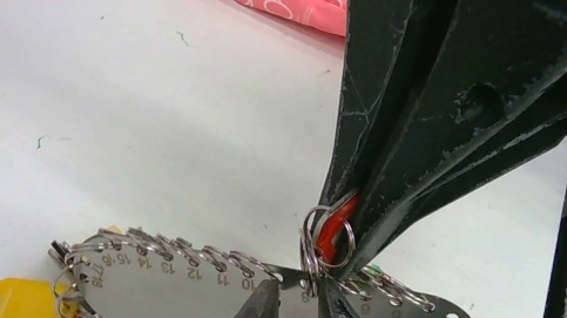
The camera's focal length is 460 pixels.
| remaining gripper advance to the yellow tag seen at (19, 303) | 2 cm |
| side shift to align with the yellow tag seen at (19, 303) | Left by 12 cm |
